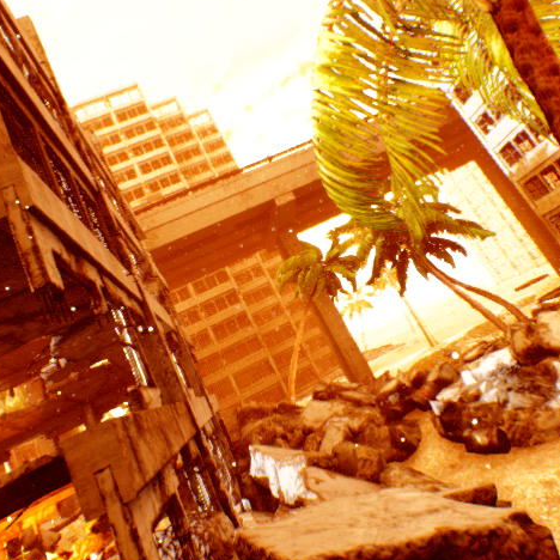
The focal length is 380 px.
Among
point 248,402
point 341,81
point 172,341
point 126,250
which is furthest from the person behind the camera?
point 248,402

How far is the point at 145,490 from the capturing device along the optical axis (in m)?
3.76

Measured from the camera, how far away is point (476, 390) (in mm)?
11015

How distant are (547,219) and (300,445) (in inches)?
986

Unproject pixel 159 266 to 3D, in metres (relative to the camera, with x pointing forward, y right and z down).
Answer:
(31.97, -10.36, -1.21)

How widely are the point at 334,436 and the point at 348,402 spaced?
280cm

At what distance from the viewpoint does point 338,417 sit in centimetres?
1454

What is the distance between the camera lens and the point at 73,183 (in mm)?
7208

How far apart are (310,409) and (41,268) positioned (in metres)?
13.6

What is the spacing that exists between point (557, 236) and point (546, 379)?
22669 millimetres

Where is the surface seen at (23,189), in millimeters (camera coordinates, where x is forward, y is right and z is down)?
(3841, -2733, -962)

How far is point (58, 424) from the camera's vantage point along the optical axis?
16942 mm

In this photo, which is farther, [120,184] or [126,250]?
[120,184]

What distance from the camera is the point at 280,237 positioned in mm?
34703

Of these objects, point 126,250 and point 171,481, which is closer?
point 171,481

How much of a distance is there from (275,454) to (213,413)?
2492 millimetres

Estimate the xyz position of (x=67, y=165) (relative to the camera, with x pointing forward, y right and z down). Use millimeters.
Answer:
(7247, -4240, -2279)

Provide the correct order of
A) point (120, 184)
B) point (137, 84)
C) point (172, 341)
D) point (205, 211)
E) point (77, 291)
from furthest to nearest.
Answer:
point (137, 84) → point (120, 184) → point (205, 211) → point (172, 341) → point (77, 291)

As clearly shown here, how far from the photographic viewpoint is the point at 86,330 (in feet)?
28.4

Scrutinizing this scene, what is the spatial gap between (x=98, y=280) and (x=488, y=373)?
10.1 metres

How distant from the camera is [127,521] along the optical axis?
10.4 ft

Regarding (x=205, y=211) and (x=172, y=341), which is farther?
(x=205, y=211)

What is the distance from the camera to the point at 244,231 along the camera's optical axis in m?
34.2
